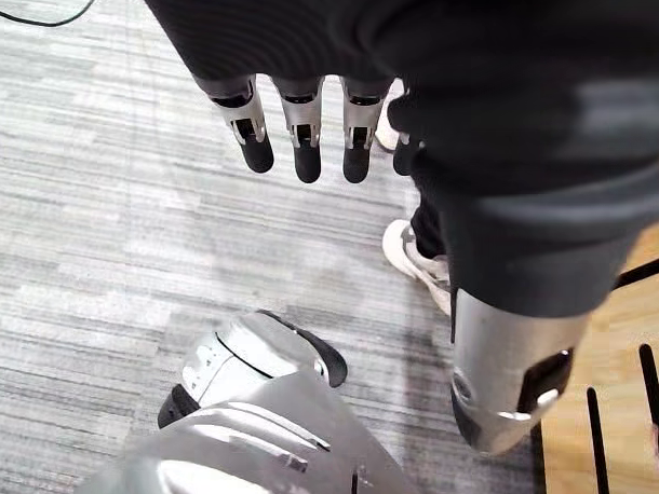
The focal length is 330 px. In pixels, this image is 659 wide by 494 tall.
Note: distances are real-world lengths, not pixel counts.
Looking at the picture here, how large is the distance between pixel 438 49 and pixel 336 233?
61.3 centimetres

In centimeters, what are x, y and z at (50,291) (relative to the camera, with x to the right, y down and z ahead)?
(-50.2, 8.1, 60.6)

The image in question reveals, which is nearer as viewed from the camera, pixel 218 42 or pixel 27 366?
pixel 218 42

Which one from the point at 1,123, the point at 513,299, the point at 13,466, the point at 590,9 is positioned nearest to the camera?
the point at 590,9

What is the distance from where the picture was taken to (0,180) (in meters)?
0.680

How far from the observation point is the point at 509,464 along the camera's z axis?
0.544m

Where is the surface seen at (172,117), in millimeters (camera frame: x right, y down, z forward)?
(-346, -287, 746)

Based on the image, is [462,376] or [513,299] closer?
[513,299]

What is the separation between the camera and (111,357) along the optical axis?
571mm

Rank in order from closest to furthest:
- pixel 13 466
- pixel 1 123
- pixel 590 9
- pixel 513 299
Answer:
1. pixel 590 9
2. pixel 513 299
3. pixel 13 466
4. pixel 1 123

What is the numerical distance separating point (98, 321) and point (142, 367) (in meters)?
0.116

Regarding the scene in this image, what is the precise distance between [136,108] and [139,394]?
1.966ft

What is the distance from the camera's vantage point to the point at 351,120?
0.161 metres

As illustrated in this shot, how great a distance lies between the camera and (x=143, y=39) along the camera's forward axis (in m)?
0.817

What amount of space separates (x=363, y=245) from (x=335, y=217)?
0.084 meters

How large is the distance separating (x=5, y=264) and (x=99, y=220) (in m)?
0.174

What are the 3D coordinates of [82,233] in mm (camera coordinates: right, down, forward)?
(-471, -25, 646)

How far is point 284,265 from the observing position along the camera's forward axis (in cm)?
63.6

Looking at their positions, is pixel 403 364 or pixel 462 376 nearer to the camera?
pixel 462 376

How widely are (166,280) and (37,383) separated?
0.255m

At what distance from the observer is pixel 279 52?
80mm

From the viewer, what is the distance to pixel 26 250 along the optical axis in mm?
630

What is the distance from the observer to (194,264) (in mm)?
631
